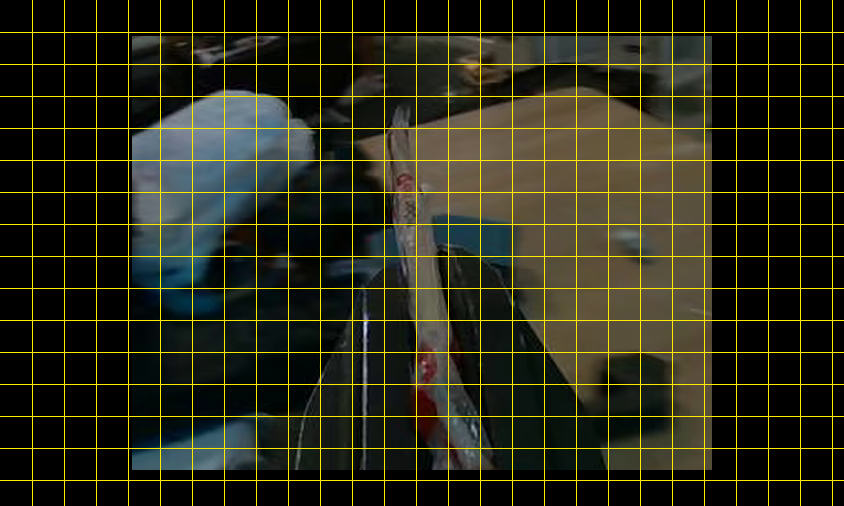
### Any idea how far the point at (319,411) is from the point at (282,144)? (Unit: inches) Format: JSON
{"estimate_in": 14.9}

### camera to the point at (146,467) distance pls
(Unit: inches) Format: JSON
{"estimate_in": 12.5}

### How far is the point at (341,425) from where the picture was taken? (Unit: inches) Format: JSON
{"estimate_in": 2.9}

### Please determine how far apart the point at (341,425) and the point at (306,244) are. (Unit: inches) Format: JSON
{"estimate_in": 14.9}

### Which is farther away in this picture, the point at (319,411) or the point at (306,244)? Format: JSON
{"estimate": "point at (306,244)"}

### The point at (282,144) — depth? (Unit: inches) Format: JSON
{"estimate_in": 17.1}

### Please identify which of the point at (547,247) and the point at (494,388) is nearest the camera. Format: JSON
{"estimate": "point at (494,388)"}

